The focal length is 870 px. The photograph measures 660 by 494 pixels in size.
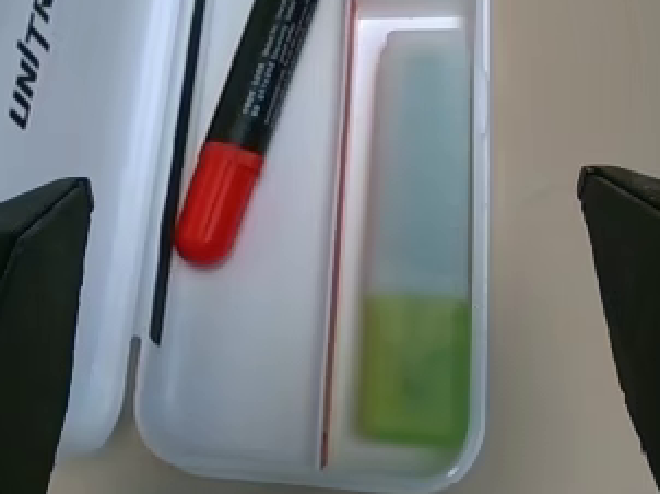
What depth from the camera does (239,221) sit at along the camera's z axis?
0.772 ft

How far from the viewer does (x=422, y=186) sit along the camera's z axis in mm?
235

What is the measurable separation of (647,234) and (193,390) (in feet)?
0.480

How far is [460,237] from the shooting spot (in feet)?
0.749

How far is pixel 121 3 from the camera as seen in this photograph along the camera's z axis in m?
0.234

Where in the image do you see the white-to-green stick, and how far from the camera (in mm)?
[416,234], 230 mm

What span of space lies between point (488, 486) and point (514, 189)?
0.077 m

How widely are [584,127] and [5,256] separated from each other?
0.600ft

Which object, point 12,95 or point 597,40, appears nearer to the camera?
point 12,95

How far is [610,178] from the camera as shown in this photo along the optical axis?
11.3 centimetres

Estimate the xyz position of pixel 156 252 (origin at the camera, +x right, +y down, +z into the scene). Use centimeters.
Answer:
(-4.6, 0.1, 22.9)

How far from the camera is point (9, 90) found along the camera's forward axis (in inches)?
7.62

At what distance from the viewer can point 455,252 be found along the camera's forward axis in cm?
22.5

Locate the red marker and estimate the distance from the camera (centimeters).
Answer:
(261, 71), 23.9 centimeters

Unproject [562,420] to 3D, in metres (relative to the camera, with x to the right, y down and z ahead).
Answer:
(0.056, 0.042, 0.218)

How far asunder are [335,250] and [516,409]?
0.060 m

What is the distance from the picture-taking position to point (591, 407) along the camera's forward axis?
218 mm
